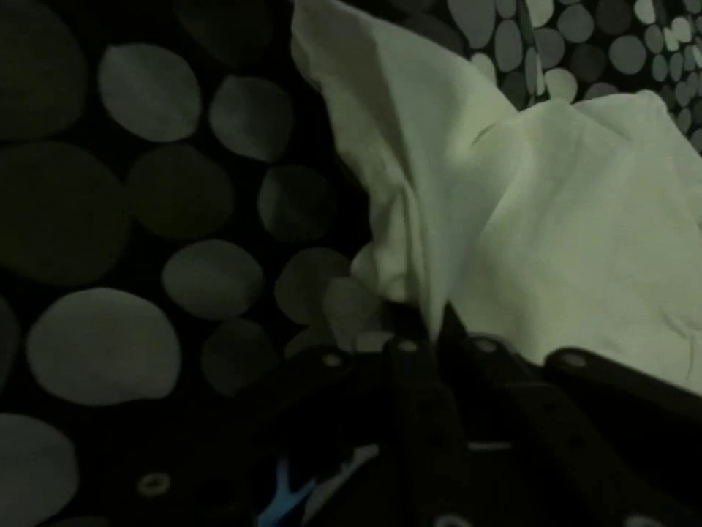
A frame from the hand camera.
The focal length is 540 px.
**Given point (14, 477) and point (195, 310), return the one closer to the camera.**
point (14, 477)

**Please tell me the depth of point (642, 391) as seen from the camera. I need it in centimetres. Number only.**
11.2

**Quick one: depth of point (641, 398)? I need it in centimetres. Number only.**
11.0

